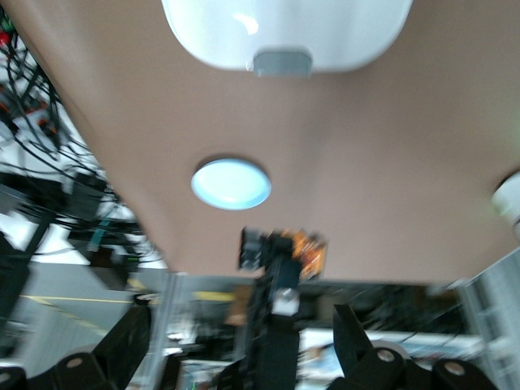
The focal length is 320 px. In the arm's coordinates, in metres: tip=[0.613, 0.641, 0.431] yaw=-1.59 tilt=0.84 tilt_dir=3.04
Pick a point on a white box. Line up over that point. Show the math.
White box: at (283, 28)
Where the gripper would land: (271, 36)
Error right in the picture ≈ 0.012 m
Error up in the picture ≈ 0.008 m
Picture right, in the arm's axes = (cos(yaw), sin(yaw)) = (cos(-1.59), sin(-1.59)) = (-0.019, -1.000)
Picture up, in the arm's axes = (-sin(yaw), cos(yaw)) = (1.000, -0.019)
Move = error right × picture right + error up × picture up = 0.012 × (-0.019, -1.000) + 0.008 × (1.000, -0.019) = (0.008, -0.012) m
Target = tip + move = (0.613, 0.641) + (0.008, -0.012) = (0.621, 0.629) m
Length of the move = √(0.008² + (-0.012)²) = 0.014 m
Already lined up (within 0.02 m)? 0.014 < 0.02, so yes
